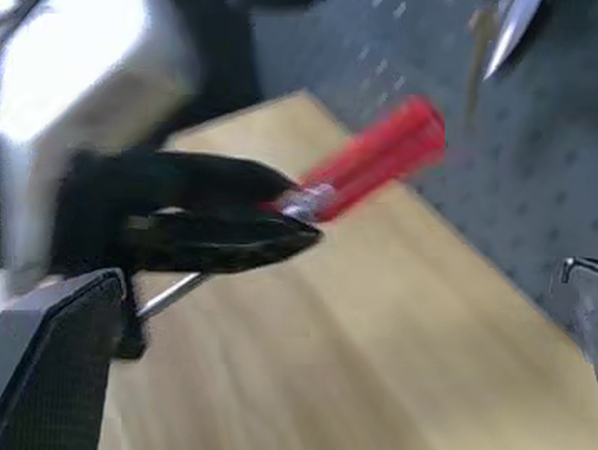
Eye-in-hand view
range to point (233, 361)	38.4 centimeters
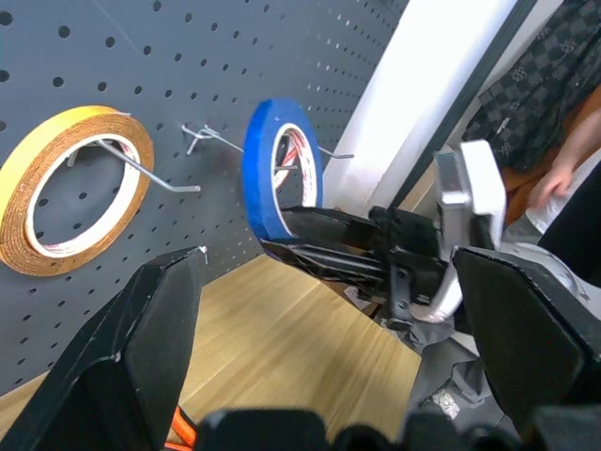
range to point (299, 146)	28.0 centimeters
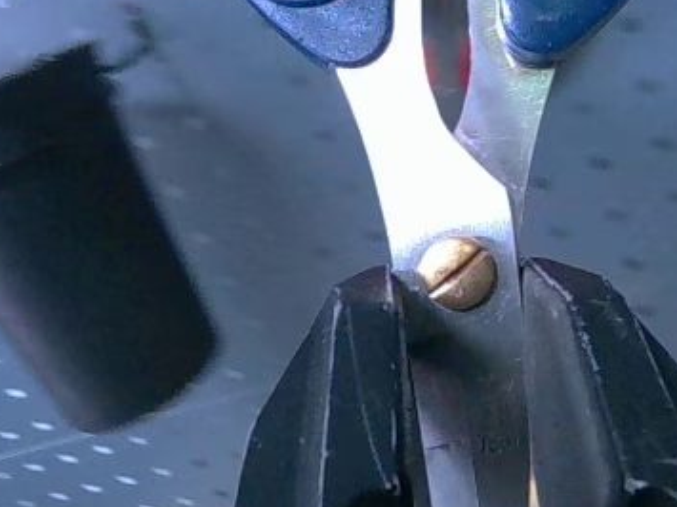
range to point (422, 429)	10.2 centimeters
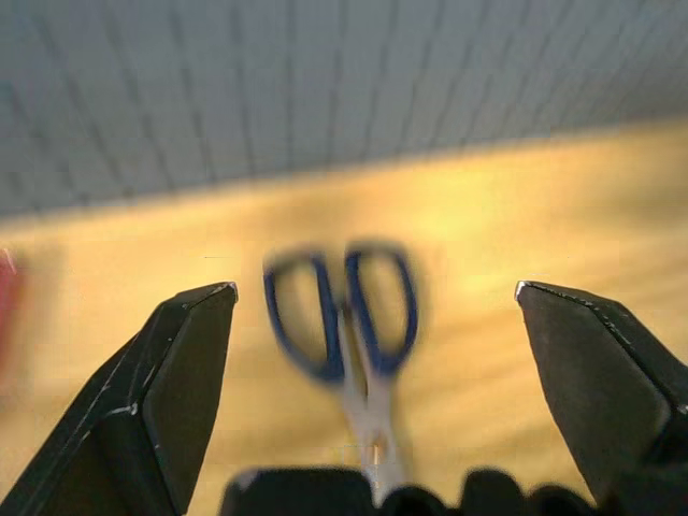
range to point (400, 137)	27.0 centimeters
